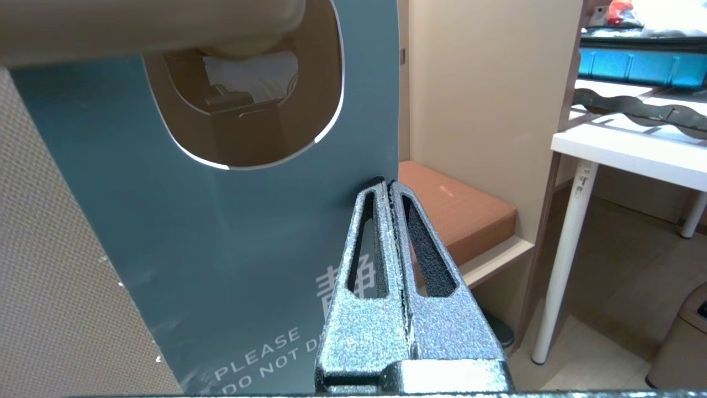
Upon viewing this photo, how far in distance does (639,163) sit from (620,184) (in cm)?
137.5

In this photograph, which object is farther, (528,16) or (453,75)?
(453,75)

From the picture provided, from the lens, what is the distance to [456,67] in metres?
0.929

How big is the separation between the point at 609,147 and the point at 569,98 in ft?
0.435

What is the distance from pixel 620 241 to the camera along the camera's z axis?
1.541 meters

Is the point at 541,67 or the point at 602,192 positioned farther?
the point at 602,192

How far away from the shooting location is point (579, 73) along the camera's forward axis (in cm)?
109.6

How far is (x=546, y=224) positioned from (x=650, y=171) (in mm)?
298

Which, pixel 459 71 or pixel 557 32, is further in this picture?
pixel 459 71

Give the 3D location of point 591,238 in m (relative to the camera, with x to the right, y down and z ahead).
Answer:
(1.037, 0.137, 1.577)

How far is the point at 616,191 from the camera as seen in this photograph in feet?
5.882

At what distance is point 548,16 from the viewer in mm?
705

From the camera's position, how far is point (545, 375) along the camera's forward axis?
3.481 ft

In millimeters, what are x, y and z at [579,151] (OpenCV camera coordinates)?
(456, -115, 730)

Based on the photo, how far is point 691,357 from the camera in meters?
0.890

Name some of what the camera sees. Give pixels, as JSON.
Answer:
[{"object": "handle", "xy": [138, 27]}, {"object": "sign", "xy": [221, 231]}]

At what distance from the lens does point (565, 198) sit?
0.898 metres

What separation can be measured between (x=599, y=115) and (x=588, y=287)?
0.801 meters
